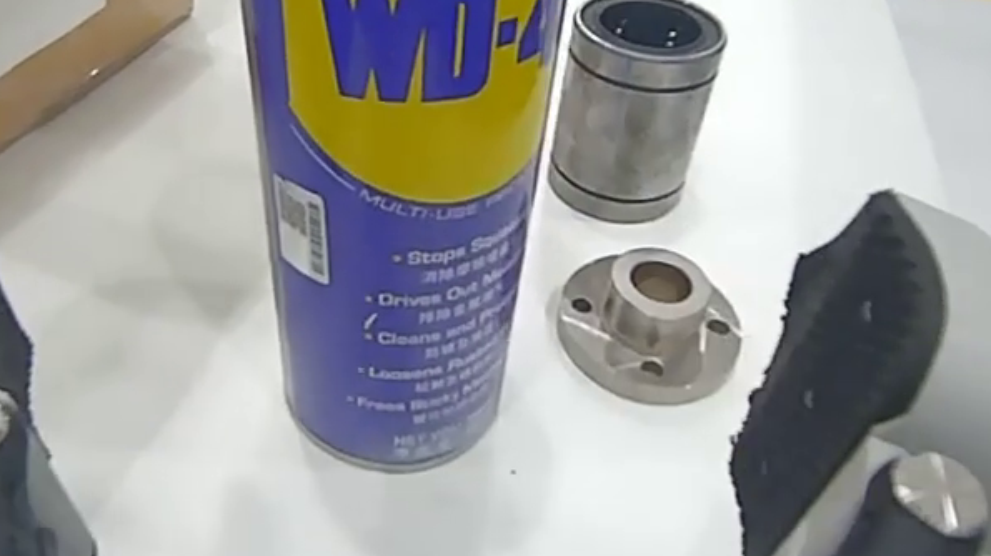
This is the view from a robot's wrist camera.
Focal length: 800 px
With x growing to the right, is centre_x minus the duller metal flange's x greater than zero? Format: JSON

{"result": "no"}

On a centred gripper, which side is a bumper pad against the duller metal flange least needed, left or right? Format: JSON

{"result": "left"}

